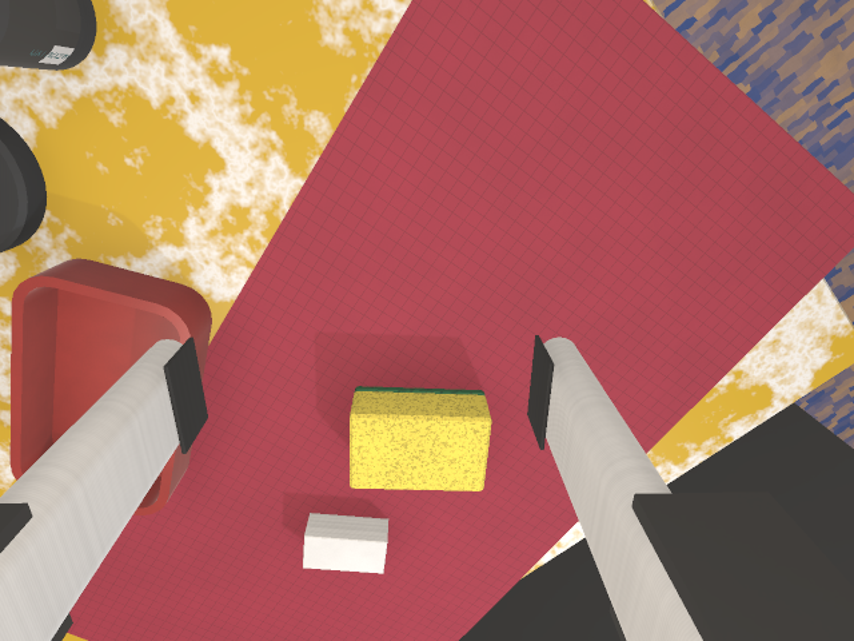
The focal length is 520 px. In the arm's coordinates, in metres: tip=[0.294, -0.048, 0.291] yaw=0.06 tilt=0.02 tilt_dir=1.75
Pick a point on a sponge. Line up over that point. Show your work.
Sponge: at (418, 438)
Going straight down, the gripper lands at: (393, 207)
Offset right in the picture ≈ 0.015 m
Offset up in the picture ≈ -0.144 m
Picture right, in the arm's axes = (cos(yaw), sin(yaw)) = (cos(0.06), sin(0.06)) = (0.998, 0.060)
Picture up, in the arm's axes = (-sin(yaw), cos(yaw)) = (-0.060, 0.998)
Move = offset right · picture right + offset up · picture up = 0.015 · (0.998, 0.060) + (-0.144) · (-0.060, 0.998) = (0.024, -0.143) m
Target = tip + move = (0.294, -0.048) + (0.024, -0.143) = (0.318, -0.191) m
Distance to move = √(0.024² + (-0.143)²) = 0.145 m
Lined up before the move (within 0.02 m)? 0.145 ≥ 0.02, so no
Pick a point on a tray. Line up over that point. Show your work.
Tray: at (91, 351)
Going straight down, the gripper lands at: (393, 207)
Offset right in the picture ≈ -0.205 m
Offset up in the picture ≈ -0.097 m
Picture right, in the arm's axes = (cos(yaw), sin(yaw)) = (cos(0.06), sin(0.06)) = (0.998, 0.060)
Picture up, in the arm's axes = (-sin(yaw), cos(yaw)) = (-0.060, 0.998)
Move = offset right · picture right + offset up · picture up = -0.205 · (0.998, 0.060) + (-0.097) · (-0.060, 0.998) = (-0.199, -0.109) m
Target = tip + move = (0.294, -0.048) + (-0.199, -0.109) = (0.095, -0.157) m
Distance to move = √((-0.199)² + (-0.109)²) = 0.227 m
Lined up before the move (within 0.02 m)? 0.227 ≥ 0.02, so no
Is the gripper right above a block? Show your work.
Block: at (346, 542)
Going straight down, the gripper lands at: (393, 207)
Offset right in the picture ≈ -0.038 m
Offset up in the picture ≈ -0.248 m
Picture right, in the arm's axes = (cos(yaw), sin(yaw)) = (cos(0.06), sin(0.06)) = (0.998, 0.060)
Picture up, in the arm's axes = (-sin(yaw), cos(yaw)) = (-0.060, 0.998)
Move = offset right · picture right + offset up · picture up = -0.038 · (0.998, 0.060) + (-0.248) · (-0.060, 0.998) = (-0.023, -0.250) m
Target = tip + move = (0.294, -0.048) + (-0.023, -0.250) = (0.271, -0.298) m
Distance to move = √((-0.023)² + (-0.250)²) = 0.251 m
Lined up (within 0.02 m)? 0.251 ≥ 0.02, so no
